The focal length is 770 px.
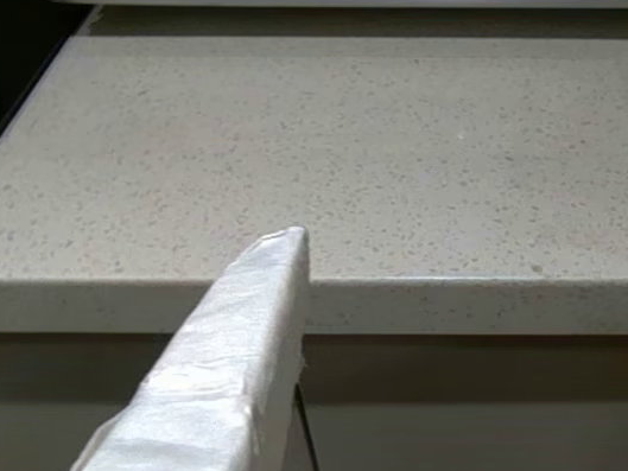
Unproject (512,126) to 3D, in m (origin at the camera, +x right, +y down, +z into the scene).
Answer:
(0.104, -0.057, 0.396)

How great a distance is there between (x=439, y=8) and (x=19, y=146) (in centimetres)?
26.5

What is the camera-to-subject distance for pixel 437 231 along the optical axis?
1.158ft

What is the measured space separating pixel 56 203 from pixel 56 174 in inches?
0.99

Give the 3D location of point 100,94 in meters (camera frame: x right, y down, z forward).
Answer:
(-0.125, -0.083, 0.486)

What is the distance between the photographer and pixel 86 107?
1.567 feet

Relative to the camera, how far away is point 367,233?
0.361 metres

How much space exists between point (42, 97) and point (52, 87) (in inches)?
0.43

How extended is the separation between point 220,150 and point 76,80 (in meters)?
0.128

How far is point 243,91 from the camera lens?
1.521ft

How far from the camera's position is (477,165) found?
1.244 ft

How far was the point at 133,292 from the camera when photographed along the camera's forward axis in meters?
0.370

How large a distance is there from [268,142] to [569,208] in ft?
0.543

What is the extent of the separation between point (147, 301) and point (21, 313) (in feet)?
0.215

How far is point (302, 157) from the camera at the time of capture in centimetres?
41.0

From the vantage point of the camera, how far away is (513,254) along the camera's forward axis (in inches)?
13.20

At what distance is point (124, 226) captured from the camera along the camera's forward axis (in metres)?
0.396

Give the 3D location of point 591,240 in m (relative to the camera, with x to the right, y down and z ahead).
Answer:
(0.125, 0.002, 0.333)
